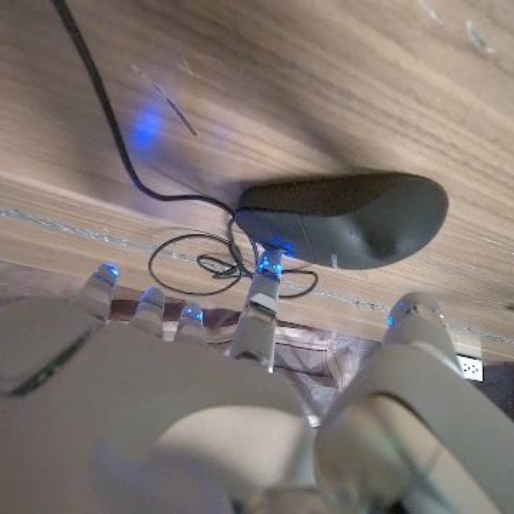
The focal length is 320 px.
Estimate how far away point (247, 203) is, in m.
0.169
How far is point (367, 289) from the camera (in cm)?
33.6
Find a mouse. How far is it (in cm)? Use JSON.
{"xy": [347, 222], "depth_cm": 14.6}
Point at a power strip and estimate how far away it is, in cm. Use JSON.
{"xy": [471, 364], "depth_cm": 75.5}
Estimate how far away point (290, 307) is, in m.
0.514
